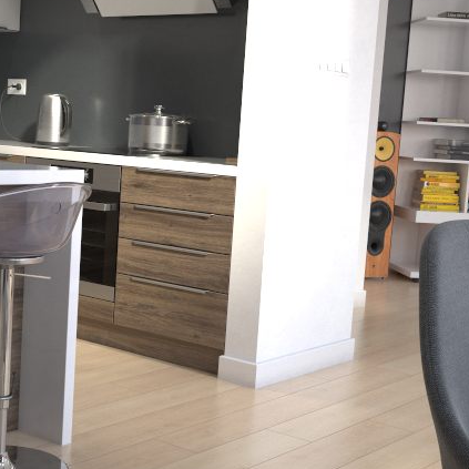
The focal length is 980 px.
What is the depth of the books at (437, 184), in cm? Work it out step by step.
Edge pixels: (415, 184), (460, 184)
True size: about 31.5 cm
Size in pixels = 460 - 415 = 45 px
Depth = focal length * true size / size in pixels = 980 * 31.5 / 45 = 686.0 cm
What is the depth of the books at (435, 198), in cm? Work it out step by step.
Edge pixels: (412, 198), (458, 198)
True size: about 32.7 cm
Size in pixels = 458 - 412 = 46 px
Depth = focal length * true size / size in pixels = 980 * 32.7 / 46 = 696.7 cm
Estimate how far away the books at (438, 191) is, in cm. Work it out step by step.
Edge pixels: (418, 191), (458, 191)
True size: about 28.4 cm
Size in pixels = 458 - 418 = 40 px
Depth = focal length * true size / size in pixels = 980 * 28.4 / 40 = 695.8 cm
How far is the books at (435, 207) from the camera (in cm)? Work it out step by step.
Edge pixels: (412, 205), (459, 209)
True size: about 33.4 cm
Size in pixels = sqrt((459 - 412)^2 + (209 - 205)^2) = 47 px
Depth = focal length * true size / size in pixels = 980 * 33.4 / 47 = 696.4 cm
